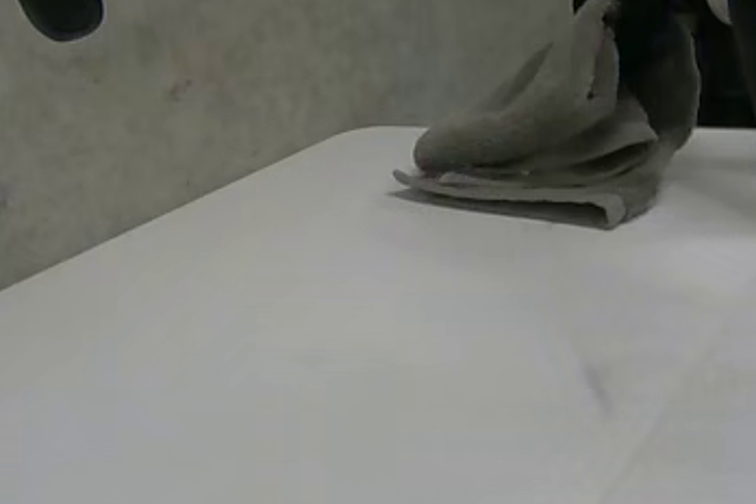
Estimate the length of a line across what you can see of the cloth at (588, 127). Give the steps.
Physical size ≈ 18.6 cm
Endpoints: (495, 205), (692, 41)
Size in the image = √((692 - 495)² + (205 - 41)²) = 256 px
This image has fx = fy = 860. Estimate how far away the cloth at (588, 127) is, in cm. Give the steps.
Distance = focal length · physical size / size in the image = 860 · 18.6 / 256 = 62.5 cm
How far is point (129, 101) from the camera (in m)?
0.78
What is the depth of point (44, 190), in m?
0.72
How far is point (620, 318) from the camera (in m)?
0.47
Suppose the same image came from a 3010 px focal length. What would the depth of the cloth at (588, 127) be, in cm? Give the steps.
Distance = focal length · physical size / size in the image = 3010 · 18.6 / 256 = 218.7 cm
